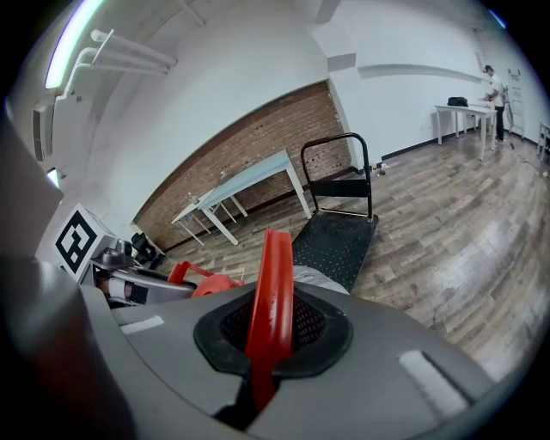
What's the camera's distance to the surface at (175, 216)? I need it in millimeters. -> Maybe 2467 millimeters.
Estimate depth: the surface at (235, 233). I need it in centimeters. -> It's roughly 206.4 centimeters from the lens.
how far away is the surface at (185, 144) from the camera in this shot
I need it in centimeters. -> Estimated at 156.2 centimeters.
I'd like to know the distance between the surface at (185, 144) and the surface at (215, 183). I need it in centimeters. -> My estimate is 78.3 centimeters.
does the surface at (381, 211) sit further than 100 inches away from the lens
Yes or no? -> No.
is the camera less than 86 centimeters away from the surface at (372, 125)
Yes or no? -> No.
